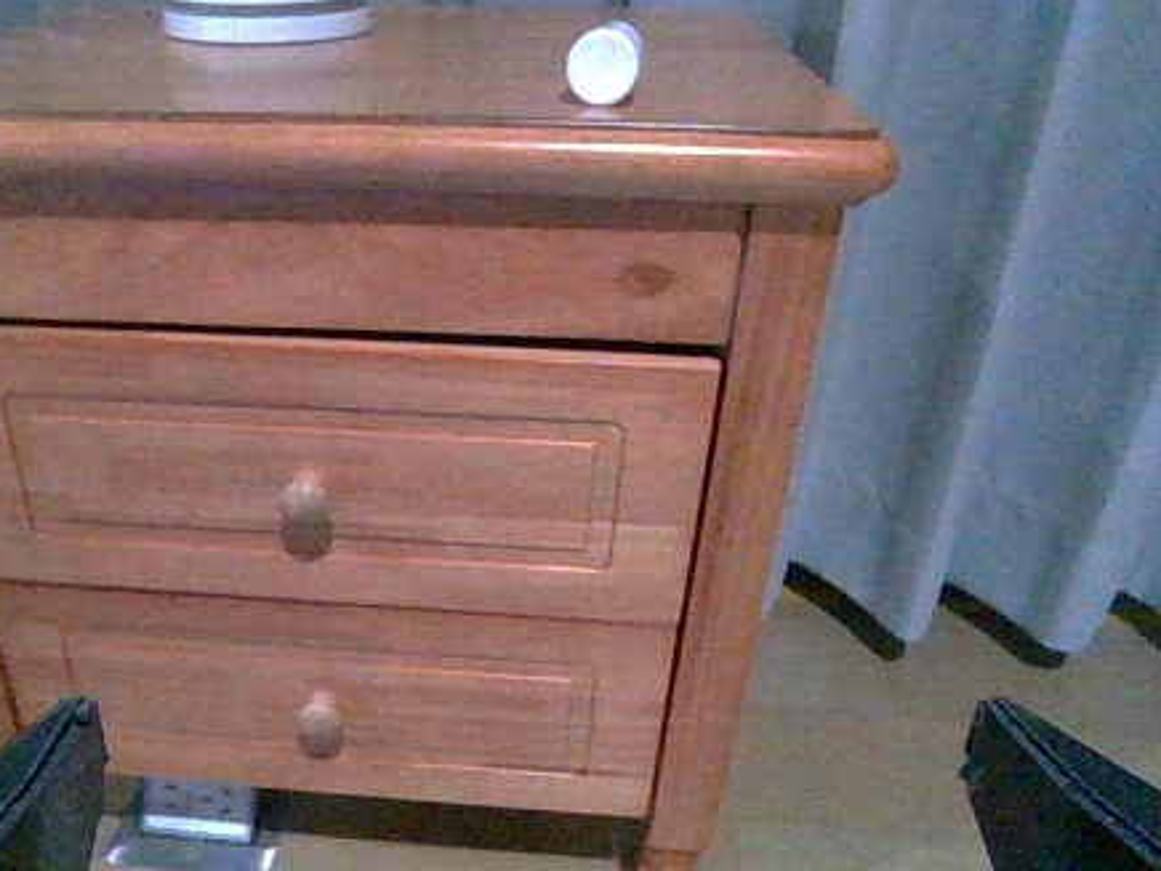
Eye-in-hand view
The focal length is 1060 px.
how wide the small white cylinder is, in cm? 3.0 cm.
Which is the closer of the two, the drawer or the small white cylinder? The small white cylinder.
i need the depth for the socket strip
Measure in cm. 71.5 cm.
